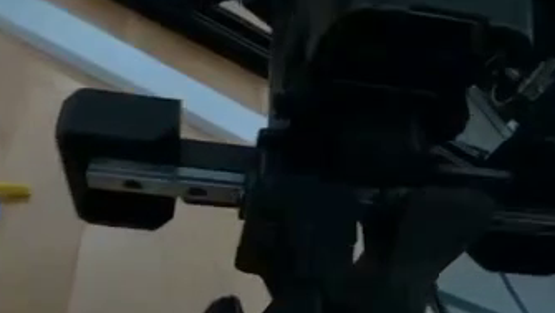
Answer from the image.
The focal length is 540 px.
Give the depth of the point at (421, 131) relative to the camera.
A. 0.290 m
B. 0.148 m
B
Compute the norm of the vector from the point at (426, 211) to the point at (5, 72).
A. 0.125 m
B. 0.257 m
B
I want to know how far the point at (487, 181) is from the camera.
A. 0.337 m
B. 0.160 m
B
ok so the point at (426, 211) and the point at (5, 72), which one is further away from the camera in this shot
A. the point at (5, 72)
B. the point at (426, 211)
A
